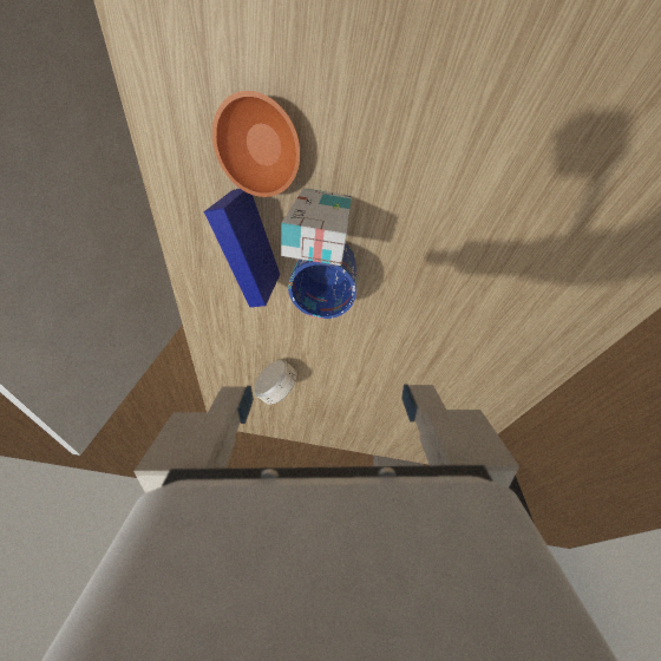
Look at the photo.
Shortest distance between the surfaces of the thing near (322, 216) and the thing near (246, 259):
2.2 inches
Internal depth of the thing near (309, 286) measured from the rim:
2.9 inches
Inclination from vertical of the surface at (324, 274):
90°
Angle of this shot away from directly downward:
42°
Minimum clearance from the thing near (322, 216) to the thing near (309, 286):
0.7 inches
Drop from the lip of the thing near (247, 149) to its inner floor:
1.1 inches
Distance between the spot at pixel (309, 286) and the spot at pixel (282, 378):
7.4 inches
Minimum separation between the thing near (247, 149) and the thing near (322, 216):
0.5 inches
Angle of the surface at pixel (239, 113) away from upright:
43°
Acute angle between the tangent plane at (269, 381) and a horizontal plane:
89°
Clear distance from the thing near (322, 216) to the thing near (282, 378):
10.7 inches
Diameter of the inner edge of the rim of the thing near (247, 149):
3.3 inches
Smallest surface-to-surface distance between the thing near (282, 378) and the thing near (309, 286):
6.8 inches
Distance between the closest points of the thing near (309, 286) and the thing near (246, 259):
1.4 inches
